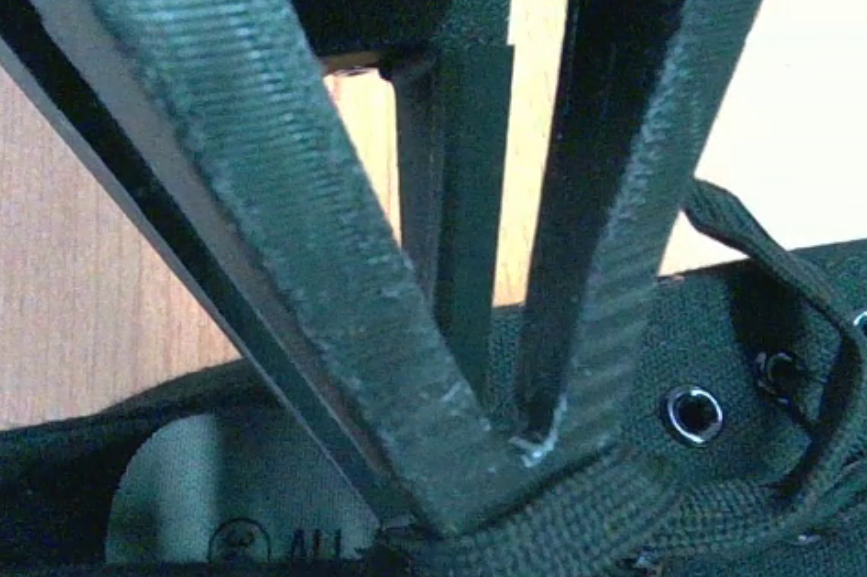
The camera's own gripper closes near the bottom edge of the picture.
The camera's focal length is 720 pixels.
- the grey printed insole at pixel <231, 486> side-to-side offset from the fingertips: Left 4 cm
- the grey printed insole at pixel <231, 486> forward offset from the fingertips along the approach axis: 5 cm
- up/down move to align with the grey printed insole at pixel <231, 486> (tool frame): Down 2 cm
